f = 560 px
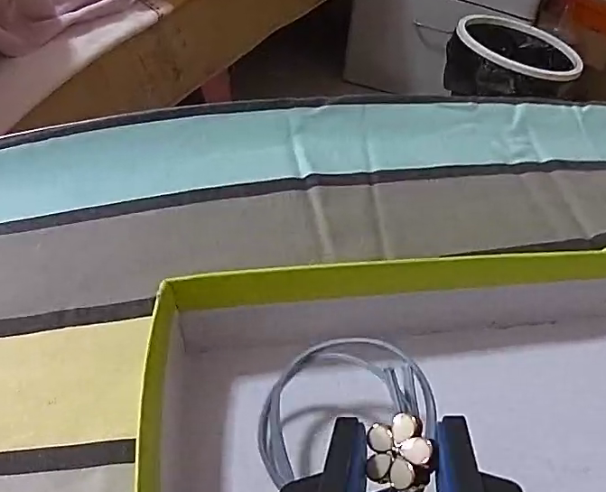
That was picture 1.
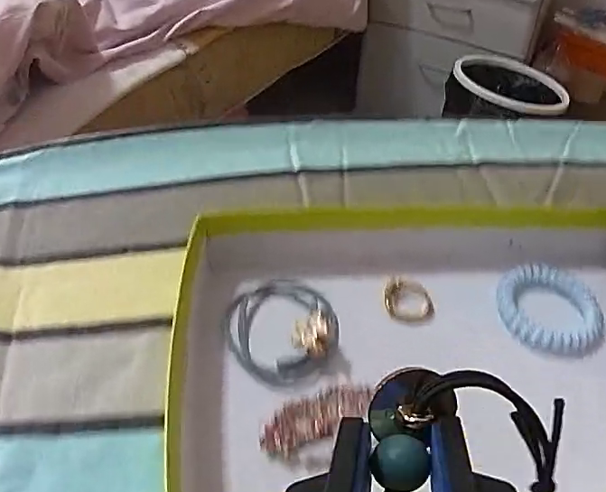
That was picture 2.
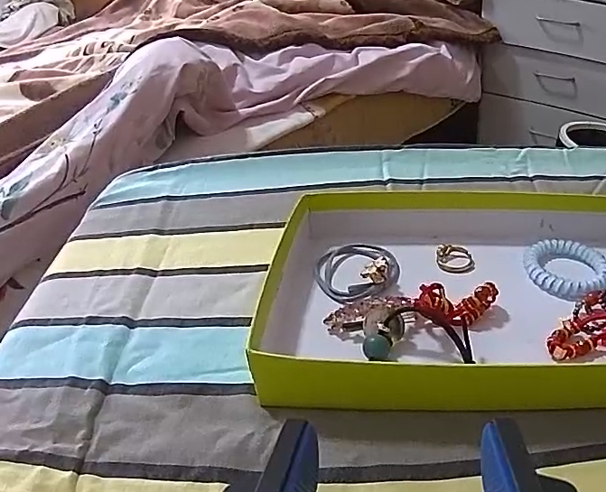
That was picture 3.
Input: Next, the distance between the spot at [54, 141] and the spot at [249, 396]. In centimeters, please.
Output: roughly 56.3 cm
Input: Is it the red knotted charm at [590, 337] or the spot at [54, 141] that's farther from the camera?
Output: The farther one is the spot at [54, 141].
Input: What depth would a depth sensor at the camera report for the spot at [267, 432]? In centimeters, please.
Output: It's roughly 24.0 cm from the lens.
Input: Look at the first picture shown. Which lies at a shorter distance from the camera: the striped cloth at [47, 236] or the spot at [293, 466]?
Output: the spot at [293, 466]
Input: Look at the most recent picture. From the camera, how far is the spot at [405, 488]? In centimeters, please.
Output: Approximately 20.7 cm.
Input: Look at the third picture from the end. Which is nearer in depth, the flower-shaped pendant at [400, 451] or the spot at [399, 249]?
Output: Pretty sure it's the flower-shaped pendant at [400, 451].
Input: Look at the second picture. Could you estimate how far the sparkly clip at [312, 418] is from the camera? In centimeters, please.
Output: Approximately 20.5 cm.
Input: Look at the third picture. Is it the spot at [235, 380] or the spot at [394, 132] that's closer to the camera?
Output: Looks like the spot at [235, 380].
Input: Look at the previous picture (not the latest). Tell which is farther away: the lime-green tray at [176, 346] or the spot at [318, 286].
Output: the spot at [318, 286]
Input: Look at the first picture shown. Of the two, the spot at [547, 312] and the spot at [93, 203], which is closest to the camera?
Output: The spot at [547, 312].
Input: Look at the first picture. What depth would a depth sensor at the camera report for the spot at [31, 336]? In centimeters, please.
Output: I'd estimate 17.7 cm.
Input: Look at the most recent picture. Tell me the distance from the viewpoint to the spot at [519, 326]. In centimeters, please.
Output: It's roughly 27.5 cm from the lens.
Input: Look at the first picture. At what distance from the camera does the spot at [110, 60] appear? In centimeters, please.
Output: The camera is 63.3 cm from the spot at [110, 60].
